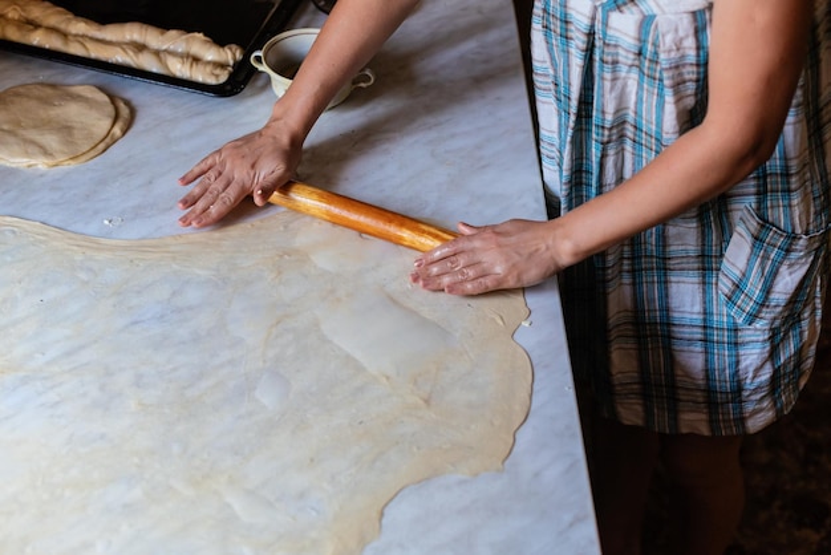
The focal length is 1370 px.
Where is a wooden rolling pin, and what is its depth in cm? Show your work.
Pixel: (360, 217)
Edges: (275, 191), (448, 240)
Apparent size = sqrt((448 - 275)^2 + (240 - 191)^2) = 180 px
Physical size: about 21.8 cm
Distance from the camera = focal length * physical size / apparent size = 1370 * 21.8 / 180 = 165.9 cm
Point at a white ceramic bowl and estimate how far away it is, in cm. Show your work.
Pixel: (291, 60)
Edges: (254, 52), (371, 84)
Apparent size = sqrt((371 - 254)^2 + (84 - 52)^2) = 121 px
Physical size: about 16.7 cm
Distance from the camera = focal length * physical size / apparent size = 1370 * 16.7 / 121 = 189.1 cm
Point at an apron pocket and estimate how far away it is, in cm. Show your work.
Pixel: (767, 271)
Edges: (746, 324), (785, 231)
Apparent size = sqrt((785 - 746)^2 + (324 - 231)^2) = 101 px
Physical size: about 12.2 cm
Distance from the camera = focal length * physical size / apparent size = 1370 * 12.2 / 101 = 165.5 cm
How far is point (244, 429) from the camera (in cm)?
147.5
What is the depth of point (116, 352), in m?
1.557
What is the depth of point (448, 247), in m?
1.597
